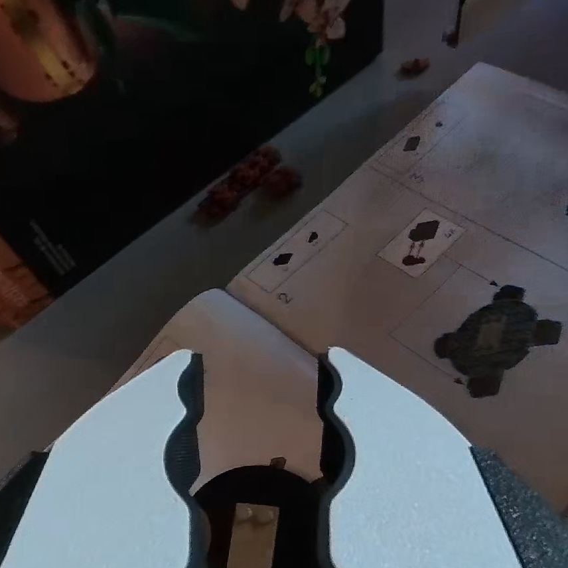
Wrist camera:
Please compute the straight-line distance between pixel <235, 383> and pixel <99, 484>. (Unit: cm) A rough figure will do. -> 14 cm.
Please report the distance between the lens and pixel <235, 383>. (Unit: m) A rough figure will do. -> 0.22 m.
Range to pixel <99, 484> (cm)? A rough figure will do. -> 8 cm.
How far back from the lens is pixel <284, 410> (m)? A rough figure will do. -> 0.21 m.
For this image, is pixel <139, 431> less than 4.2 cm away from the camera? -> No.
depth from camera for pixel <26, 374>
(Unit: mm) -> 246 mm.
